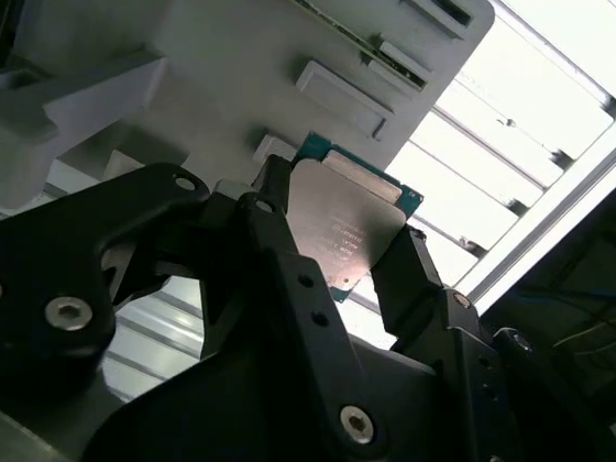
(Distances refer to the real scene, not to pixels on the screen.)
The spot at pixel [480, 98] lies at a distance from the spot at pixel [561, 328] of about 135.9 centimetres.
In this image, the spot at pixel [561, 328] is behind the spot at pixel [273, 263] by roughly 127.0 centimetres.
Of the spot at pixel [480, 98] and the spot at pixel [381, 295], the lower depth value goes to the spot at pixel [381, 295].
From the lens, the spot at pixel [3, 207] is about 13.3 centimetres away.
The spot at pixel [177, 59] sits 24.2 centimetres from the camera.
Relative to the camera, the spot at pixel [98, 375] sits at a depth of 6.4 centimetres.
